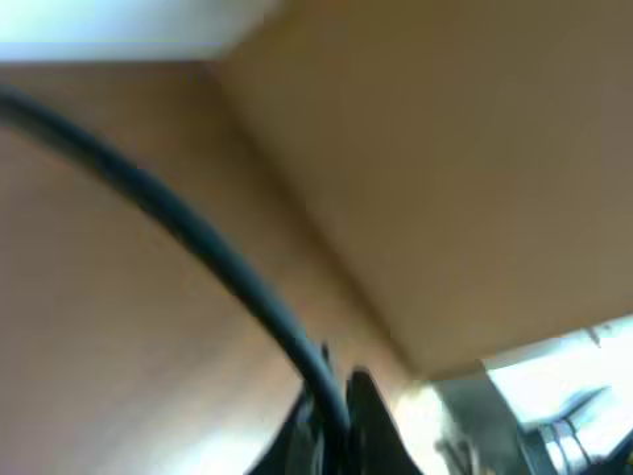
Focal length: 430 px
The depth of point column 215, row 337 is 20.9 in.
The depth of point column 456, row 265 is 32.4 in.
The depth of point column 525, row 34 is 25.4 in.
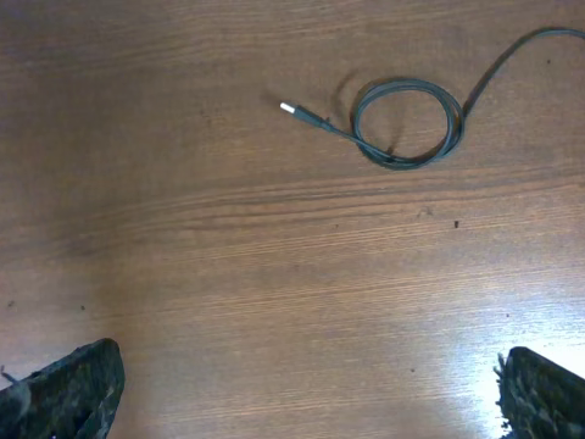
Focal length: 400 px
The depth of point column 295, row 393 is 14.3 in.
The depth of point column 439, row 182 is 14.1 in.
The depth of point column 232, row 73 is 14.9 in.
